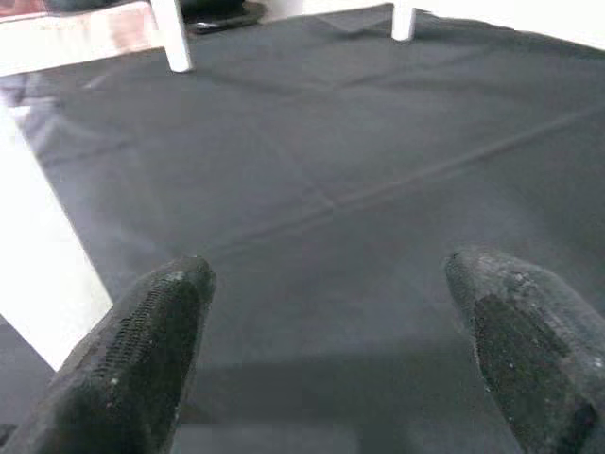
- shallower of the spot at (286, 344) and the spot at (316, 141): the spot at (286, 344)
- the spot at (112, 129) observed depth: 17.1 inches
- range to the spot at (172, 239): 11.8 inches
- real distance the spot at (286, 344) to the spot at (316, 141): 9.1 inches
